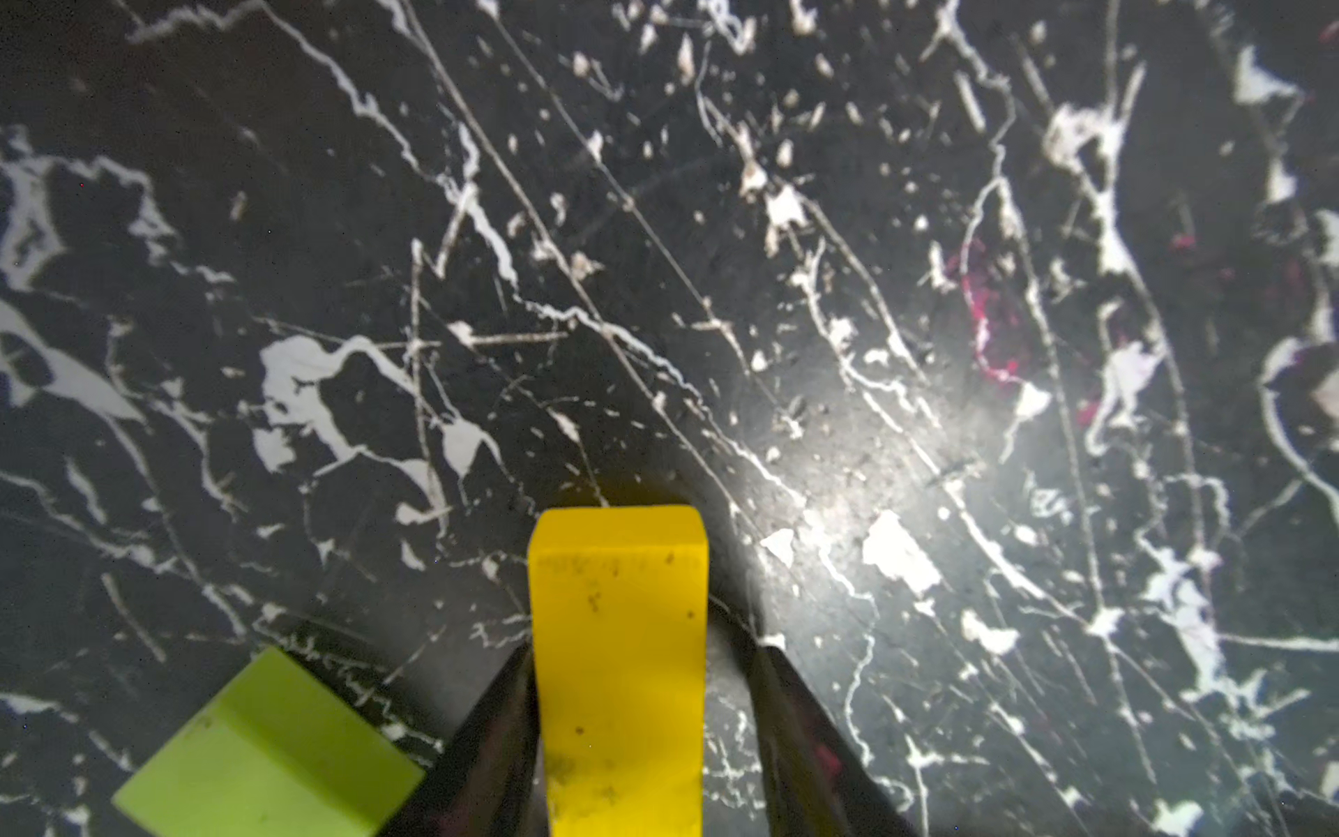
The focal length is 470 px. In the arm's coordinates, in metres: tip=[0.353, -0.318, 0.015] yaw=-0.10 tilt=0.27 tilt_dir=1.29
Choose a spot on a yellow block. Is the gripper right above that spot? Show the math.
Yellow block: pixel (616, 652)
Spot straight below the gripper: (656, 674)
Error right in the image ≈ -0.007 m
Error up in the image ≈ 0.014 m
Image right, in the arm's axes = (cos(yaw), sin(yaw)) = (cos(-0.10), sin(-0.10)) = (0.995, -0.100)
Image up, in the arm's axes = (-sin(yaw), cos(yaw)) = (0.100, 0.995)
Move = error right × image right + error up × image up = -0.007 × (0.995, -0.100) + 0.014 × (0.100, 0.995) = (-0.006, 0.015) m
Goal = tip + move = (0.353, -0.318) + (-0.006, 0.015) = (0.347, -0.303) m
Length of the move = √((-0.006)² + 0.015²) = 0.016 m
Lined up (within 0.02 m)? 0.016 < 0.02, so yes
